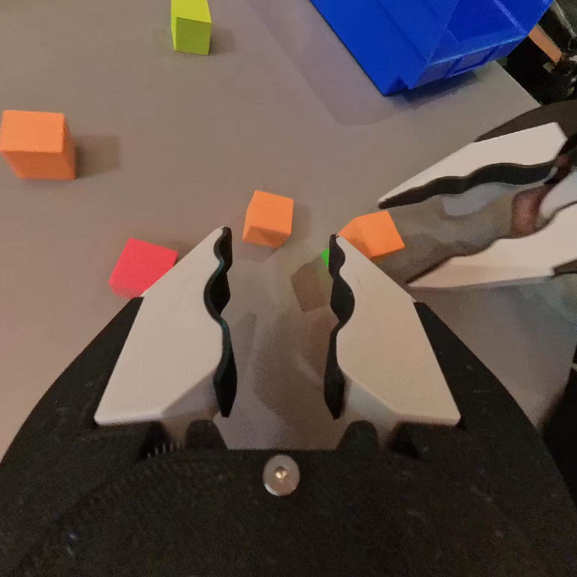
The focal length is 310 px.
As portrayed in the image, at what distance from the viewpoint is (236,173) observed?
21.4 centimetres

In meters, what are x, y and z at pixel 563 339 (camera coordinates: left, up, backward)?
(-0.245, -0.043, -0.281)

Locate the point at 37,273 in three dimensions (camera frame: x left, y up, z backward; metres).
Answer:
(0.130, 0.009, -0.158)

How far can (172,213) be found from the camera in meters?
0.191

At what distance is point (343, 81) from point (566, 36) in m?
1.403

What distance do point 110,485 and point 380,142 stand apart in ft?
0.981

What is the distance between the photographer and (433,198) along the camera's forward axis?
0.905 ft

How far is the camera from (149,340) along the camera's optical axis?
0.263 feet

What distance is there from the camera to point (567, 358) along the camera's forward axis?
0.902ft

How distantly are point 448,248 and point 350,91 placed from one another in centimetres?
17.3

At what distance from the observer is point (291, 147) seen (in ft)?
0.776

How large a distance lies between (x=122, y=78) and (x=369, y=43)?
0.722 feet

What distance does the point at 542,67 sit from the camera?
1224mm

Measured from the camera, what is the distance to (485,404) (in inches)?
2.66

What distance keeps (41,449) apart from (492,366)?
27.8 cm

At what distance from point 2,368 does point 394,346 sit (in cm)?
17.3

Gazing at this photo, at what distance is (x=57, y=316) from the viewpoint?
0.157 metres

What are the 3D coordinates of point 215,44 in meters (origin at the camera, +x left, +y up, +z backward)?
(0.060, 0.204, -0.239)
